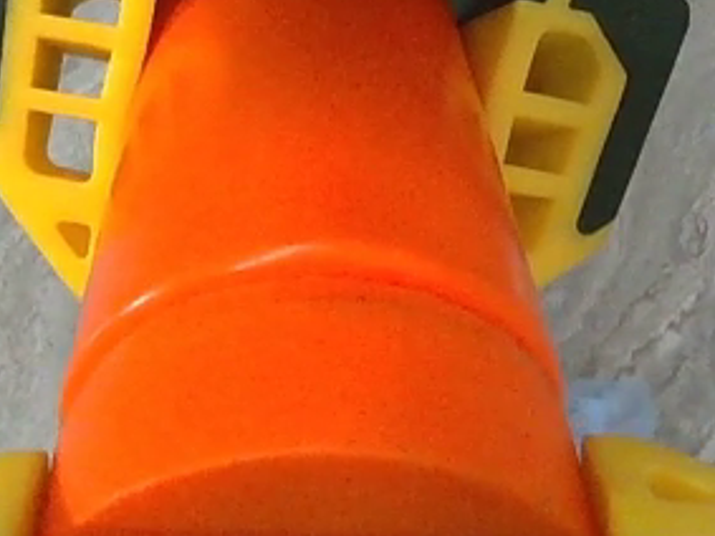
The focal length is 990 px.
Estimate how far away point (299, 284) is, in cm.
8.2
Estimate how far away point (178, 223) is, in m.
0.093
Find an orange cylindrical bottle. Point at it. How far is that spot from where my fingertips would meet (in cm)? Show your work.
Where the fingertips would meet: pixel (310, 498), depth ≈ 9.3 cm
Orange cylindrical bottle: pixel (314, 527), depth ≈ 7.2 cm
Ahead = object depth - fingertip depth = 7.2 - 9.3 = -2.1 cm
Right of the fingertips ≈ 0.0 cm
Down from the fingertips ≈ -0.6 cm
Distance = sqrt(ahead^2 + right^2 + down^2) = sqrt((-2.1)^2 + 0.0^2 + (-0.6)^2) = 2.2 cm
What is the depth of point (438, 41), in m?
0.127
